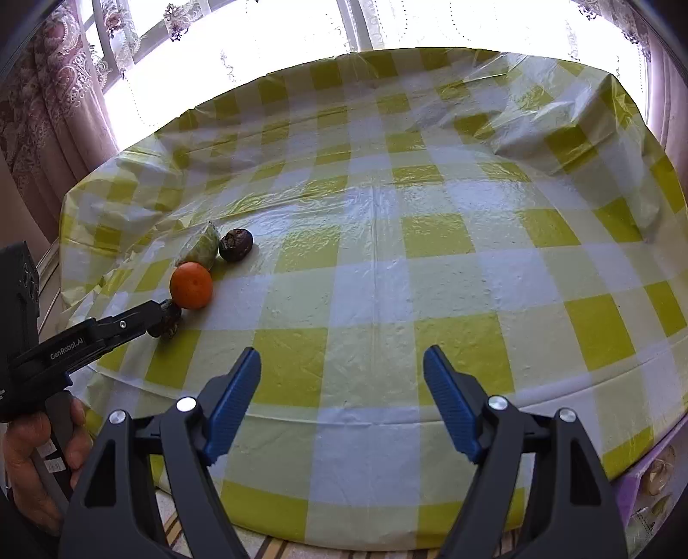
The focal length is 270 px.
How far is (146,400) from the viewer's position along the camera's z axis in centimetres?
16.2

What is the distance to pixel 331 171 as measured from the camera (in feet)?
1.102

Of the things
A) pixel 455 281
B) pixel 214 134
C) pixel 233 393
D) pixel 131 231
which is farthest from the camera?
pixel 214 134

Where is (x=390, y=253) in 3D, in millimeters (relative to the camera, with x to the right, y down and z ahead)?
(37, -24, 207)

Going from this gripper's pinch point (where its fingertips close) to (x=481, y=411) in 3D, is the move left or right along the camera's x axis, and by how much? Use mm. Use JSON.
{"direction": "right", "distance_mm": 43}

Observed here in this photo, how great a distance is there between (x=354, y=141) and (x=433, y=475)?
16.97 inches

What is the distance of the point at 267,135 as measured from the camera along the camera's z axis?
43.8 centimetres

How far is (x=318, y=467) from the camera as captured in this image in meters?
0.116

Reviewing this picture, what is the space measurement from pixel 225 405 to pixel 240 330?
0.122m

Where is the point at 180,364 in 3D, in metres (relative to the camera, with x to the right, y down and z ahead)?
(-0.133, 0.067, 0.180)

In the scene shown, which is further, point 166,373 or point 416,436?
point 166,373

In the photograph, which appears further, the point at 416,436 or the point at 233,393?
the point at 416,436

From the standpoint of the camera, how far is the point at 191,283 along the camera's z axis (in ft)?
0.651

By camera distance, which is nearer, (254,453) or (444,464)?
(444,464)

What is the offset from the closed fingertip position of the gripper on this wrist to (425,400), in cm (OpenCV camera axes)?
(4.4, 2.7, -0.1)

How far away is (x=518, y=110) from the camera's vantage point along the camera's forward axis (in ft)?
0.838

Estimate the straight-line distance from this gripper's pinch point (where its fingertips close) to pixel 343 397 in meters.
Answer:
0.030

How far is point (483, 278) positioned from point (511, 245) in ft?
0.156

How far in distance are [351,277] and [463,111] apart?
0.349 meters

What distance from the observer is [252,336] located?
0.184m

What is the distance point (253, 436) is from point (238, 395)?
0.071 metres

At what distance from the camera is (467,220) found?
213 millimetres

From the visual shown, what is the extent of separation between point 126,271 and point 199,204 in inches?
6.65

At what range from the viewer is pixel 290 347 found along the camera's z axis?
17.1 cm

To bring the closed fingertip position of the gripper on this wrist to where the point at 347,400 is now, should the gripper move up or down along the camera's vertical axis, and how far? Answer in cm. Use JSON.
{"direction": "down", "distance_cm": 3.0}

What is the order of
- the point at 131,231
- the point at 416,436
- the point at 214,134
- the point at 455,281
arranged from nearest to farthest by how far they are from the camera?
the point at 416,436
the point at 455,281
the point at 131,231
the point at 214,134

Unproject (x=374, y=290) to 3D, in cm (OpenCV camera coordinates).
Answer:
(2.2, 0.5, 18.6)
